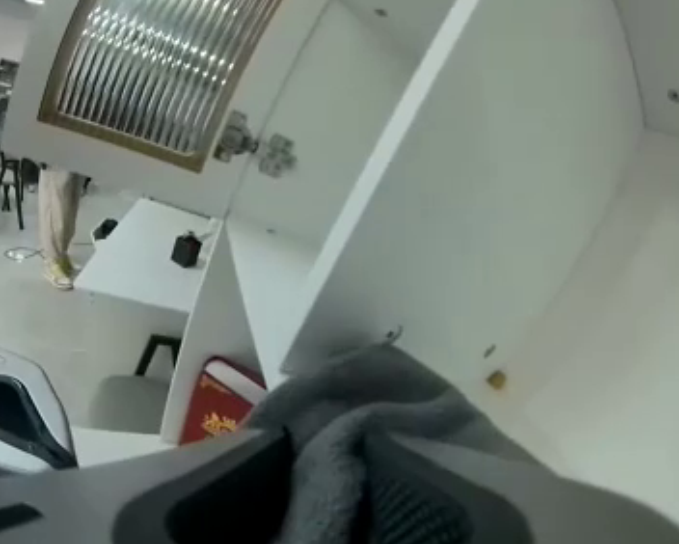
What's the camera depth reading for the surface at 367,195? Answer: 0.113 m
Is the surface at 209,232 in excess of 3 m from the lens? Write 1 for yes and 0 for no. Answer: 0
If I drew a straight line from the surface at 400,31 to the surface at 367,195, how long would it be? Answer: 0.341 m
